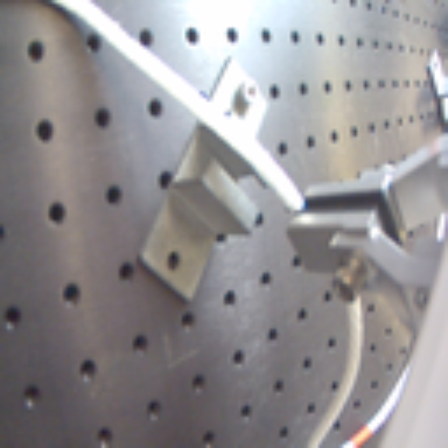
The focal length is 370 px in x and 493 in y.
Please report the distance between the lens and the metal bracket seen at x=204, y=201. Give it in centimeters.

About 15.0 cm.

